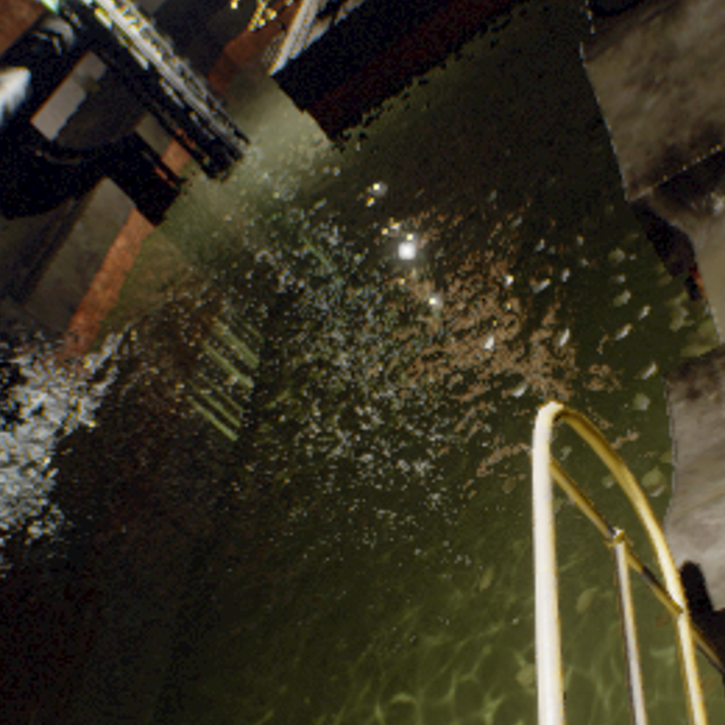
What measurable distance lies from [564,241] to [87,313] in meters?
8.08

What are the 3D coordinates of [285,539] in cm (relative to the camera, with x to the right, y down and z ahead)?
(-123, 306, 1513)

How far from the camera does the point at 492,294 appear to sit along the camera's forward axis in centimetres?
1578

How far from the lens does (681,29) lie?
5.87 metres

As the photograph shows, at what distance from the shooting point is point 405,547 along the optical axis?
13.5 m

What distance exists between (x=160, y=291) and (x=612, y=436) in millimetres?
9636

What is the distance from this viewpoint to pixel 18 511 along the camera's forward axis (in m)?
13.3

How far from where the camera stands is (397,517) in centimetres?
1420

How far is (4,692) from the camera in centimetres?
1143

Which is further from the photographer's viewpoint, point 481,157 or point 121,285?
point 121,285

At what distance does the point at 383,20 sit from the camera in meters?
14.0

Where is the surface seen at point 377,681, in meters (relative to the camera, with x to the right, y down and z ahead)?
(0.22, 4.32, 11.58)

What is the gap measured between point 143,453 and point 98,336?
2.14m

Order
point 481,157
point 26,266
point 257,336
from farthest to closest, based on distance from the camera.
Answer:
point 257,336, point 26,266, point 481,157

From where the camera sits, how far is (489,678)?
34.0 feet

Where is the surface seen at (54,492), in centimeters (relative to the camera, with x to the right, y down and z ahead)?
(-445, 204, 1393)

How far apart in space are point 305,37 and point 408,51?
5.70 feet

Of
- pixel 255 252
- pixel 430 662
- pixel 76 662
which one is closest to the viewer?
pixel 430 662

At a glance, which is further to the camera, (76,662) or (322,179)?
(322,179)

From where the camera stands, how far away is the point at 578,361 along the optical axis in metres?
13.7

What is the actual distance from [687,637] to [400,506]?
12238 mm

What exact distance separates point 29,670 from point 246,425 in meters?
6.81

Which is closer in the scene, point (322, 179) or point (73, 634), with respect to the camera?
point (73, 634)
